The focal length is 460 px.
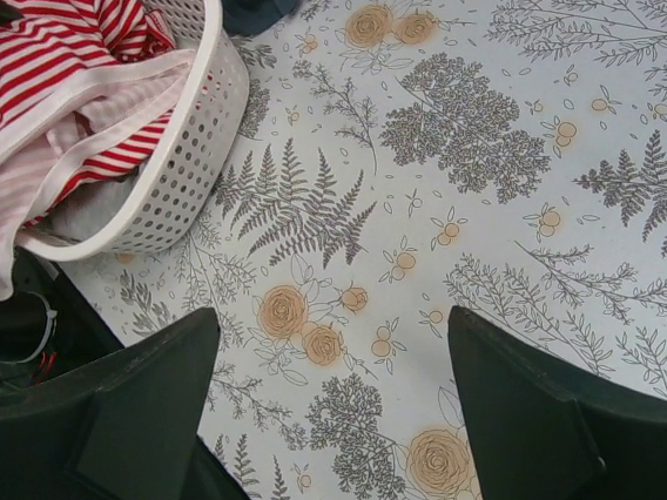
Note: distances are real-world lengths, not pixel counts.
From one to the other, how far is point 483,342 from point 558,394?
36mm

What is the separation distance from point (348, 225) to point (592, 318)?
0.17 m

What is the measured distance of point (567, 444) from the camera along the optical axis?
0.07 metres

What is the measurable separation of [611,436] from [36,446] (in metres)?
0.08

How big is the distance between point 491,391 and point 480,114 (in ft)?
0.83

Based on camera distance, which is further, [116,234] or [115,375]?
[116,234]

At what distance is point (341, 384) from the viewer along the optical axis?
310 mm

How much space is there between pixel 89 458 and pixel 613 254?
0.28 meters

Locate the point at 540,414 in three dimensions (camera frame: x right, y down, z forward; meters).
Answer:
(0.038, 0.030, 0.082)

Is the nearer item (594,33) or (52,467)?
(52,467)

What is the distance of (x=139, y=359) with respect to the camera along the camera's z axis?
0.322ft

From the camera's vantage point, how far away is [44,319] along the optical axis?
1.342 ft

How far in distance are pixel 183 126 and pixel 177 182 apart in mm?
50

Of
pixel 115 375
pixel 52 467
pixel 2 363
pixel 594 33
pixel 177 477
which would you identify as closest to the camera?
pixel 52 467

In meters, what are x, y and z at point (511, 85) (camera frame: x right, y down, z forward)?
(0.122, -0.113, 0.315)

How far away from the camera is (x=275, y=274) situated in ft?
1.15

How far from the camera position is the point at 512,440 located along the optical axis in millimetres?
95

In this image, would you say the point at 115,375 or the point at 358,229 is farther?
the point at 358,229

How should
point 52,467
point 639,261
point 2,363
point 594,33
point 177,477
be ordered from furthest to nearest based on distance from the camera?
point 2,363 > point 594,33 > point 639,261 > point 177,477 > point 52,467

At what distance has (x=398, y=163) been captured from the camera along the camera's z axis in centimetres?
33.3

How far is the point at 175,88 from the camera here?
13.95 inches

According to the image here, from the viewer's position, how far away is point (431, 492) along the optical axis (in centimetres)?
27.2

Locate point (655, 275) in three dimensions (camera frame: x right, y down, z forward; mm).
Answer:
(181, 14, 255)
